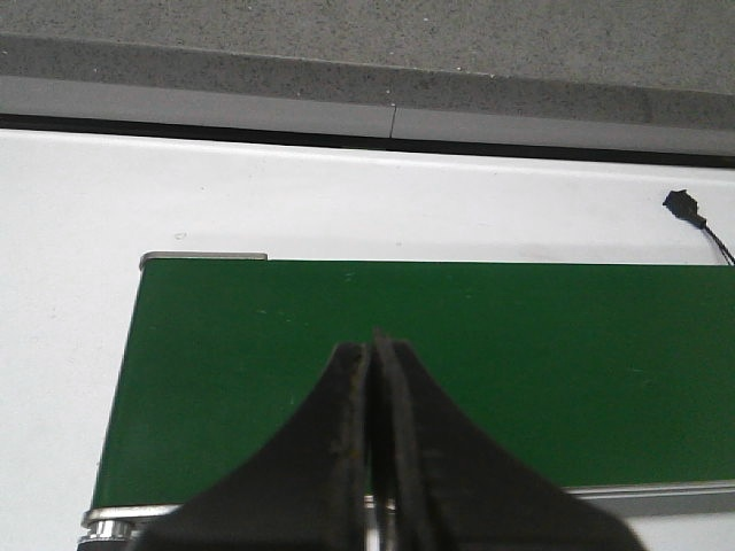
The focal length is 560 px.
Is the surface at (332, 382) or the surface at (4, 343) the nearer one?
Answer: surface at (332, 382)
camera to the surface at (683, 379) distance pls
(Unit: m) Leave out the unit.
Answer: 0.351
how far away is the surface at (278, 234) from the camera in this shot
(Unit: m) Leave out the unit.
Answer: 0.472
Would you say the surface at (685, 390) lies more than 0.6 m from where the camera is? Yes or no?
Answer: No.
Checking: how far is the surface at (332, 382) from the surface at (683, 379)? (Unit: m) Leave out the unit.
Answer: 0.328
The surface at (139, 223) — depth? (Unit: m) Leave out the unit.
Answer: 0.461
